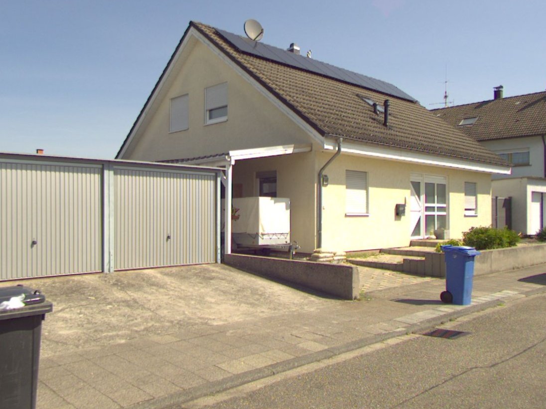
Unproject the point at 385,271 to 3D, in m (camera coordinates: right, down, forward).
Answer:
(2.63, 1.54, 12.28)

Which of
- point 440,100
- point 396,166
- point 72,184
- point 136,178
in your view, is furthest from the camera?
point 440,100

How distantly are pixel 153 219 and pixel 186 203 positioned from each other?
89 centimetres

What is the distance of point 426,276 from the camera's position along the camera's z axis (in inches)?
463

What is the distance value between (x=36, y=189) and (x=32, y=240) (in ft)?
2.70

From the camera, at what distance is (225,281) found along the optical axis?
904 centimetres

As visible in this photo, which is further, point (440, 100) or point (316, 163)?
point (440, 100)

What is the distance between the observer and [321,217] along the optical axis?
1341cm

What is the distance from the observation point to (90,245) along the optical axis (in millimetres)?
8628

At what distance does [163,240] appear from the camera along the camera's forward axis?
9839 mm

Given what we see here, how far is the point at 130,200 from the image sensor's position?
929 cm

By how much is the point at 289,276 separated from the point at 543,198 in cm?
2006

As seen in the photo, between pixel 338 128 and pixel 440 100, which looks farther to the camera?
pixel 440 100

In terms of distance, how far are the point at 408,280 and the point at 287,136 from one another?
5190mm

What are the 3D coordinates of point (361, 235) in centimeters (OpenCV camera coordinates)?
(254, 87, 1493)

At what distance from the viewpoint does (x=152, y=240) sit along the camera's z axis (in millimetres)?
9645

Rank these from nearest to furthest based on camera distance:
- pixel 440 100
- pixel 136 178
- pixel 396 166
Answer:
pixel 136 178, pixel 396 166, pixel 440 100

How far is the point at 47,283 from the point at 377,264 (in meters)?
8.38

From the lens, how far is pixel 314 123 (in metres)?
12.9

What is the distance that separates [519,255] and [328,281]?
7426mm

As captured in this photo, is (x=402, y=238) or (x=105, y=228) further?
(x=402, y=238)

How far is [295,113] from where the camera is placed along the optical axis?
44.2 feet

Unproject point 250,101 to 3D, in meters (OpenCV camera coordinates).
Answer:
(-0.70, -3.04, 15.14)
